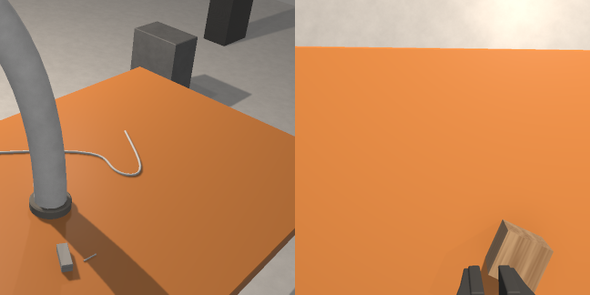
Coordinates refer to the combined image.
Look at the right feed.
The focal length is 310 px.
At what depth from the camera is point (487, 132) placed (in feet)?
1.033

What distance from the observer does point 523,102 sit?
312mm

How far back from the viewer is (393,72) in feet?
1.058

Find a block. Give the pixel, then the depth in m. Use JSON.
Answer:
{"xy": [518, 253], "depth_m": 0.270}

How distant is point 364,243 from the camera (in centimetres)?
32.6

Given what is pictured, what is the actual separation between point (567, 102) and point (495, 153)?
0.291 feet

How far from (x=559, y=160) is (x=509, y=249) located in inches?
4.12

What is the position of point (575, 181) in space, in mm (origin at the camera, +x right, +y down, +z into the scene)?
(134, 35, 308)

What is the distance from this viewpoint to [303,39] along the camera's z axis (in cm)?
110.3

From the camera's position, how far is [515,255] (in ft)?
0.888

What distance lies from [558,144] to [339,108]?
0.753ft

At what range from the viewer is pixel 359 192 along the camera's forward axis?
326mm

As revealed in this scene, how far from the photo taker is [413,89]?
1.053ft

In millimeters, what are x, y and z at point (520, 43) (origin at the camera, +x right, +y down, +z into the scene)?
(266, -354, 1041)
